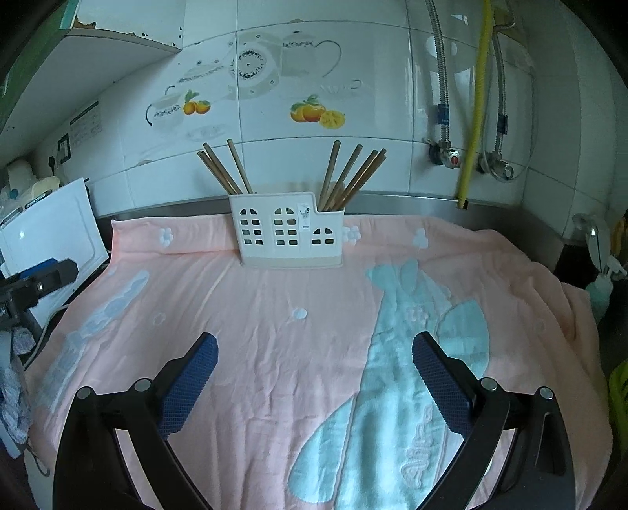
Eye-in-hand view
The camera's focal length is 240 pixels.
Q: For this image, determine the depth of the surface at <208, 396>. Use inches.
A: The depth of the surface at <208, 396> is 8.9 inches.
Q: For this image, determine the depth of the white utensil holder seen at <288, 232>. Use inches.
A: The white utensil holder seen at <288, 232> is at a depth of 15.7 inches.
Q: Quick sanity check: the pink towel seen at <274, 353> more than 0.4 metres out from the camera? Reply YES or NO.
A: NO
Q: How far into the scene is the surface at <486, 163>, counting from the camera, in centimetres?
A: The depth of the surface at <486, 163> is 36.4 centimetres.
